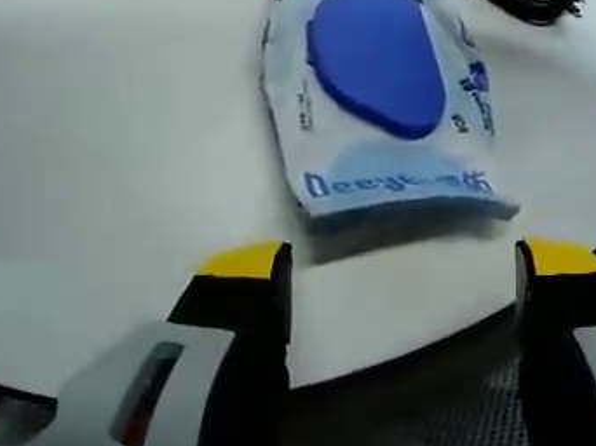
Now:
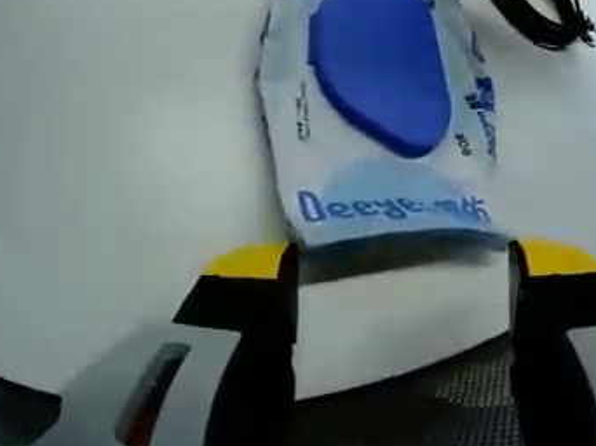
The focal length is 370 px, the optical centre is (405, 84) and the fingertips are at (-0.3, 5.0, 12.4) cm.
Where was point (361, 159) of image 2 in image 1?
[362, 143]
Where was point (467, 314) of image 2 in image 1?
[474, 286]
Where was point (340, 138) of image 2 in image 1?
[342, 126]
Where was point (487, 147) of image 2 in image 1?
[483, 123]
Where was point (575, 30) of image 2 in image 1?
[562, 4]
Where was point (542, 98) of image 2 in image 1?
[536, 73]
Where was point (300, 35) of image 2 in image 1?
[298, 40]
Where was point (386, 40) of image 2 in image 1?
[379, 38]
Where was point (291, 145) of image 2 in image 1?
[296, 134]
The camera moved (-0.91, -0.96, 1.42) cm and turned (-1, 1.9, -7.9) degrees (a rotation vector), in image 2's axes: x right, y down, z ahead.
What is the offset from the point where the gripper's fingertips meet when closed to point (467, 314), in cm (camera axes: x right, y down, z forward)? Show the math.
In image 1: (474, 286)
Lens distortion: too large to triangulate
Depth by eye ~ 14.0 cm
Right of the camera ~ 2.8 cm
Down from the camera ~ 10.3 cm
From the fingertips = (right, down, depth) - fingertips = (2.8, 10.3, 14.0) - (-0.3, 5.0, 12.4) = (3.1, 5.3, 1.6) cm
Would closing now pinch that exact spot? no
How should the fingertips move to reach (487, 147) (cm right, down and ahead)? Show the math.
In image 1: (483, 123)
Lens distortion: small
Corrected for the turn = (483, 123) rotated by (1, -1.9, 7.9) degrees = (465, 126)
Shift in x = 465 - 487 = -22 px
Pixels from centre = 465 - 405 = 60 px
Depth = (focal length * move right - pixels from centre * move ahead) / shift = (370 * (-0.91) - 60 * 1.42) / (-22) = (-336.7 - 85.2) / (-22) = -421.9 / (-22) = 19.2 cm
Right of the camera ~ 4.4 cm
Down from the camera ~ 3.4 cm
From the fingertips = (right, down, depth) - fingertips = (4.4, 3.4, 19.2) - (-0.3, 5.0, 12.4) = (4.7, -1.6, 6.8) cm
Would closing now pinch that exact spot? no
